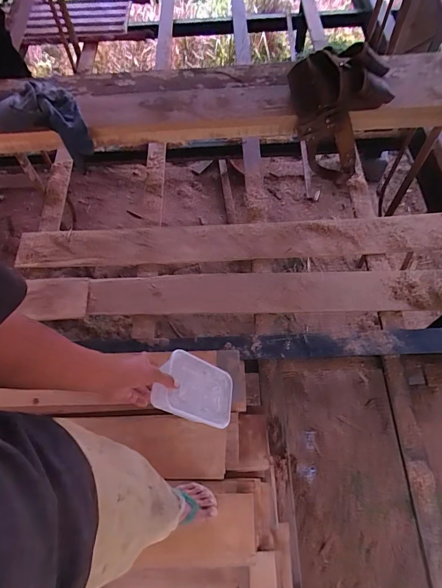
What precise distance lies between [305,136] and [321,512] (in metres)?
2.00

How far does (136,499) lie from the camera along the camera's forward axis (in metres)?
0.58

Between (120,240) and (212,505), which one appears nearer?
(212,505)

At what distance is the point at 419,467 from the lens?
1391 mm

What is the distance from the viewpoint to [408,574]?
1890 mm

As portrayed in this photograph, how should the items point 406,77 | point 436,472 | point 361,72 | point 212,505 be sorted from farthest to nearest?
point 436,472 → point 406,77 → point 212,505 → point 361,72

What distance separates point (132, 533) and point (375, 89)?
1223 millimetres

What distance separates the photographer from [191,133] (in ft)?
3.84

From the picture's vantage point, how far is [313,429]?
7.532 feet

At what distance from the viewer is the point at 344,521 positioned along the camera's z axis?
2053 mm

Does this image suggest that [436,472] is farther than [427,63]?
Yes

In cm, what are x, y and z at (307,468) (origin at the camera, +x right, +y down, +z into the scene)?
(49.3, 99.7, 209.5)

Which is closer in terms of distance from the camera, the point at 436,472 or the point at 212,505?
the point at 212,505

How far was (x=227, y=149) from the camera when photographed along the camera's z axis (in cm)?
220.8

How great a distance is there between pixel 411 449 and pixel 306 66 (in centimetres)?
140.4

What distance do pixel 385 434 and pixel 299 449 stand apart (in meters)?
0.52

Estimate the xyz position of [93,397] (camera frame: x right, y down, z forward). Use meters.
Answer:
(-0.472, 0.385, 1.365)

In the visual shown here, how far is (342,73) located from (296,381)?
1805mm

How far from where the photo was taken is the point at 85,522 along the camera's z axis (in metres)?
0.42

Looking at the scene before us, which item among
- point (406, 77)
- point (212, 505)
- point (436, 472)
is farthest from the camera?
point (436, 472)

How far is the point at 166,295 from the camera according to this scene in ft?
5.30

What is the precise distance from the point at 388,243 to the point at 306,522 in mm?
1605

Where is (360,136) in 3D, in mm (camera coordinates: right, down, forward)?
(813, -923, 2146)
